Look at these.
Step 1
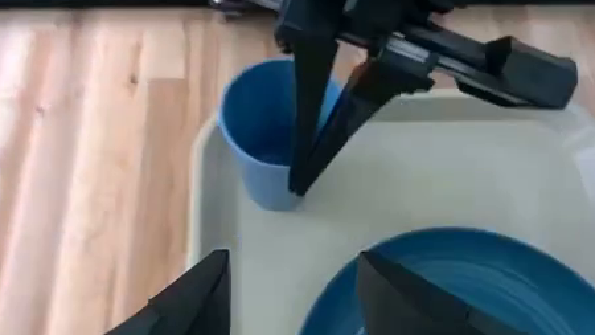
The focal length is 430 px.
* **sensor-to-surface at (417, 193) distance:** 37.0 cm.
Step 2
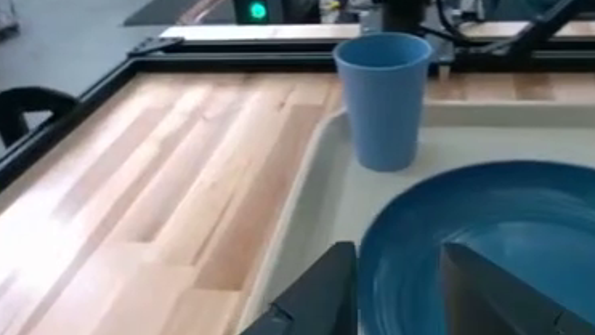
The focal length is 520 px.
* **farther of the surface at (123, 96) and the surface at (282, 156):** The surface at (123, 96).
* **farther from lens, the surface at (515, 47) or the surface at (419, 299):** The surface at (515, 47).
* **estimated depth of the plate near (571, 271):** 33.4 cm.
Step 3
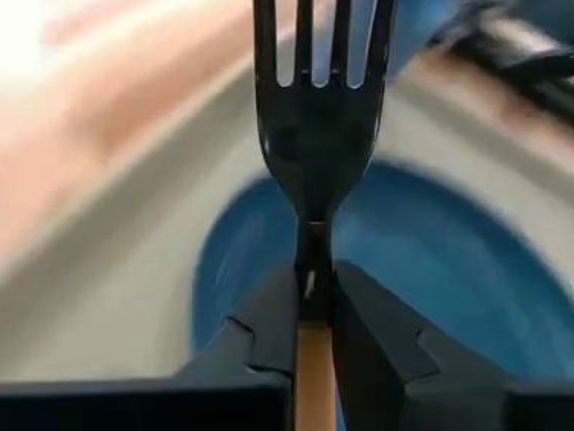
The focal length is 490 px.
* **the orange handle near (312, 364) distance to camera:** 9.3 cm.
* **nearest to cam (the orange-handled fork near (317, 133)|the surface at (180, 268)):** The orange-handled fork near (317, 133).
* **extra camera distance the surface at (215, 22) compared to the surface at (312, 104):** 32.8 cm.
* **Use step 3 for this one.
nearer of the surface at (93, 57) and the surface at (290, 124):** The surface at (290, 124).
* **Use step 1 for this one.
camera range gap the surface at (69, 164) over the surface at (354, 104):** 14.2 cm.
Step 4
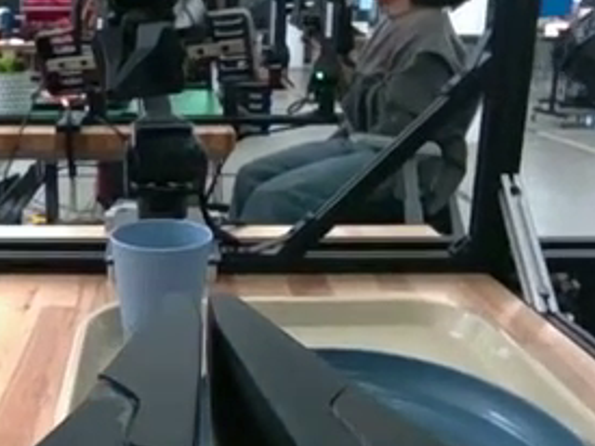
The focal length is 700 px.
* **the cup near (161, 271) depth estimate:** 52.1 cm.
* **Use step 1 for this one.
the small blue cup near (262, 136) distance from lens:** 32.2 cm.
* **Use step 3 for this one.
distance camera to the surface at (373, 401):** 6.8 cm.
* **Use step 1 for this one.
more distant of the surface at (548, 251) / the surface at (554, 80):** The surface at (548, 251).
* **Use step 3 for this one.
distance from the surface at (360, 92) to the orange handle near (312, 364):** 5.2 cm.
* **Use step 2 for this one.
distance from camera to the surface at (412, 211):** 38.1 cm.
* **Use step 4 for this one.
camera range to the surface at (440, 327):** 66.8 cm.
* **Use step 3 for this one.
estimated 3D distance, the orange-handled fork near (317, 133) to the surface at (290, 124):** 0.6 cm.
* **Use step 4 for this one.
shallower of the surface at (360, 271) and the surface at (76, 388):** The surface at (76, 388).
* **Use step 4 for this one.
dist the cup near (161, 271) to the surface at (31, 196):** 227.5 cm.
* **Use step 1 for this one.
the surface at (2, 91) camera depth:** 38.5 cm.
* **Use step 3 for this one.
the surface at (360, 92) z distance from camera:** 9.4 cm.
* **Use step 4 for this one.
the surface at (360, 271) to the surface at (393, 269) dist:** 3.6 cm.
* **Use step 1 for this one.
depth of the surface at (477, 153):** 39.1 cm.
